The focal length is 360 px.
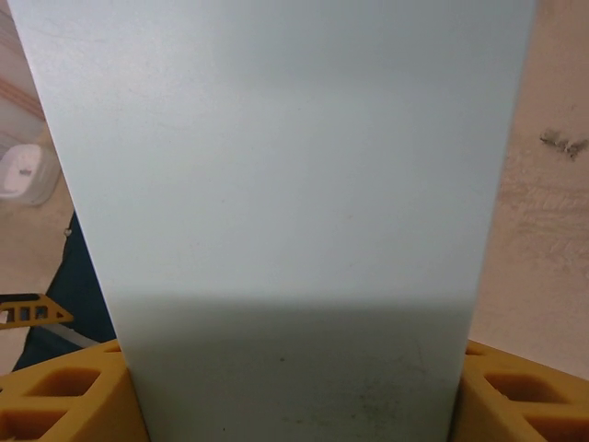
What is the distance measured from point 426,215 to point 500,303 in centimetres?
23.4

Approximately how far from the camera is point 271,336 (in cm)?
6.2

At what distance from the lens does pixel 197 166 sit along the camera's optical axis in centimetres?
5.2

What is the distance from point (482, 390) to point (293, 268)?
4.0cm

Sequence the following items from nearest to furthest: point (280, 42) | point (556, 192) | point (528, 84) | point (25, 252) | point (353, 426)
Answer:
point (280, 42) → point (353, 426) → point (556, 192) → point (528, 84) → point (25, 252)

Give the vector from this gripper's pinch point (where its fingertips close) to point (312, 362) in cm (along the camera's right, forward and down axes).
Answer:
(0.3, -3.1, -0.9)

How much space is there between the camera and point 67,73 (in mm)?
49

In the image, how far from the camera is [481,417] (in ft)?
0.188

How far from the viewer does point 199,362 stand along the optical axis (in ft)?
0.213

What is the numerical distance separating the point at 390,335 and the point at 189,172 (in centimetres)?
4.2

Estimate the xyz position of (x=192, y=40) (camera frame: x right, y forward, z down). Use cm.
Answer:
(-1.3, 4.7, -2.3)

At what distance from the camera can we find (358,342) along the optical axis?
0.061m

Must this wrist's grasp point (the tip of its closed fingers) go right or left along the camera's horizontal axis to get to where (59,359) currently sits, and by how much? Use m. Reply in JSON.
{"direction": "left", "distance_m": 0.049}

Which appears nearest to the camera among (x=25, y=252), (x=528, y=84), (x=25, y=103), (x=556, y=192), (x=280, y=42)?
(x=280, y=42)

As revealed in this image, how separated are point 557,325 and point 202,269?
253 millimetres

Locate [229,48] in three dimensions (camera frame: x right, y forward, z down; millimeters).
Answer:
(-8, 47, -22)

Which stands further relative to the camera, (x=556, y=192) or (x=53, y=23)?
(x=556, y=192)

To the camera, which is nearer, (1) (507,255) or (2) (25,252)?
(1) (507,255)

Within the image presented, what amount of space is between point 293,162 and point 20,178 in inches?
25.70

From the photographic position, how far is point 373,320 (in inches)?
2.34

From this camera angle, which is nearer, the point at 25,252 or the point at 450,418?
the point at 450,418

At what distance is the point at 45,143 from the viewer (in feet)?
2.103

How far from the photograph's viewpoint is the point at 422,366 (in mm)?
62

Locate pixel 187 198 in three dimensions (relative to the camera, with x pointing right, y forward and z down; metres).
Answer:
(-0.016, 0.054, -0.003)

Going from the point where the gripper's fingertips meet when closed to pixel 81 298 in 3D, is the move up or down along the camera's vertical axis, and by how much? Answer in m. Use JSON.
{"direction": "down", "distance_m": 0.048}

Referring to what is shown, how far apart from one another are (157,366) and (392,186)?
5.2 centimetres

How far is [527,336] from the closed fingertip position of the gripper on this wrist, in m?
0.207
